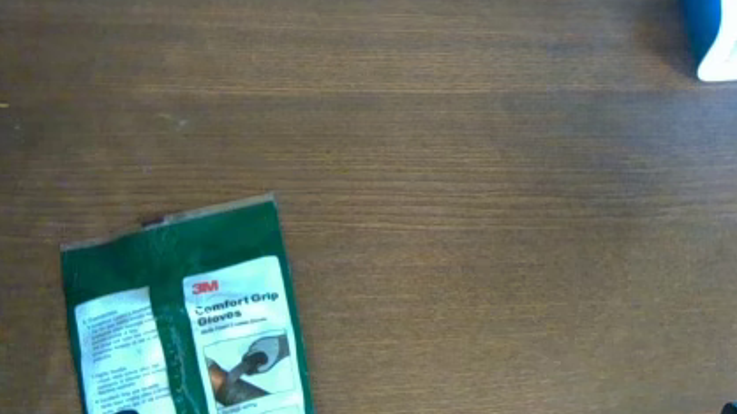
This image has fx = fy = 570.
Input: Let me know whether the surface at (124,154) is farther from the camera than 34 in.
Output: No
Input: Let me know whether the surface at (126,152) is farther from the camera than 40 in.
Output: No
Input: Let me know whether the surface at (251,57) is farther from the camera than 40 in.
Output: No
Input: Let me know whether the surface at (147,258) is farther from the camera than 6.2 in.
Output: Yes
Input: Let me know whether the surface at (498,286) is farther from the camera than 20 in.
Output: No
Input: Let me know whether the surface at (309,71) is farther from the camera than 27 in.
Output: No
